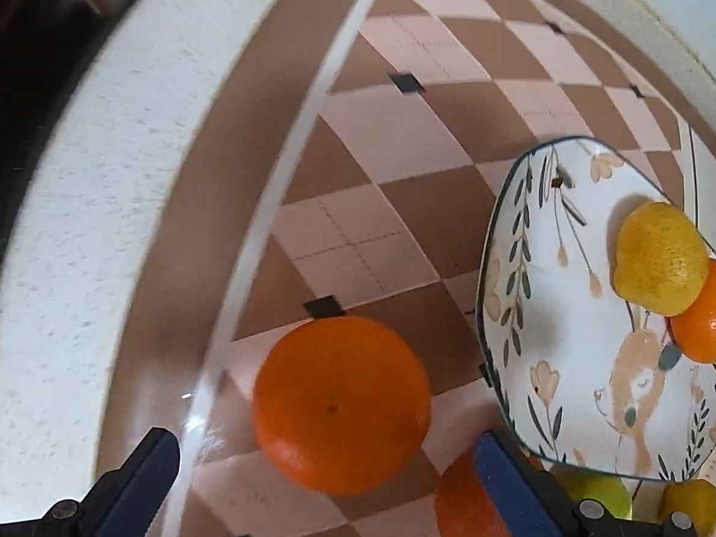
**Question:** I'm wondering whether the orange near [341, 397] is less wide than 0.02 m. Reply YES or NO.
**Answer:** NO.

**Question:** Quick check: how far is the orange near [341, 397] from the patterned oval plate near [593, 383]? I need it in meters. Number only.
**Answer:** 0.145

**Question:** The orange near [341, 397] is how far from the camera? I need it in meters. Number only.
**Answer:** 0.110

**Question:** Work out how far the patterned oval plate is from the camera's viewpoint. I need it in meters. Number only.
**Answer:** 0.157

